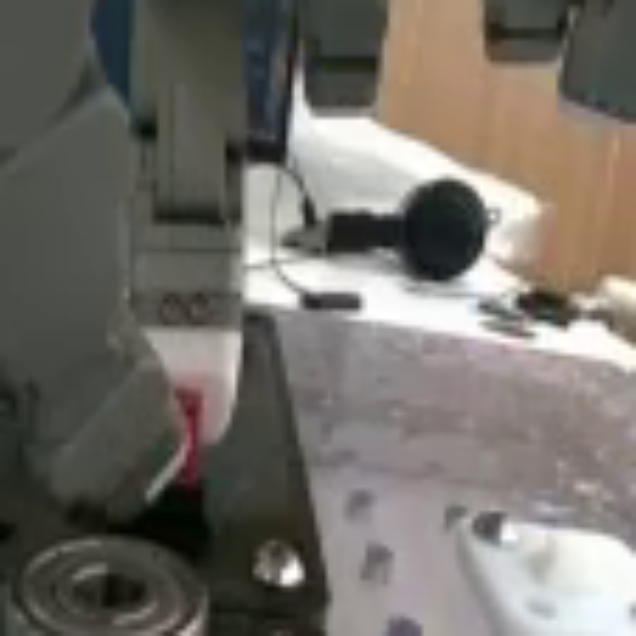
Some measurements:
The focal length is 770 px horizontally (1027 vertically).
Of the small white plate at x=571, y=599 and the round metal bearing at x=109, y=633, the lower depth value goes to the round metal bearing.
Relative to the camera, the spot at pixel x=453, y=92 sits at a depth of 101.5 inches.
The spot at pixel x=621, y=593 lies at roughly 6.2 inches from the camera.
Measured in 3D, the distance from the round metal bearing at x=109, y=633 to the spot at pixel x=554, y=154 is 107.9 inches.
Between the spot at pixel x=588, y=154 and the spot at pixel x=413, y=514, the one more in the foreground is the spot at pixel x=413, y=514.
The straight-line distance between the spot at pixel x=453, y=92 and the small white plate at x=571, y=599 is 99.6 inches.
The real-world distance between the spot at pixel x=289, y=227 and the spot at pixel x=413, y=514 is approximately 38.2 inches.
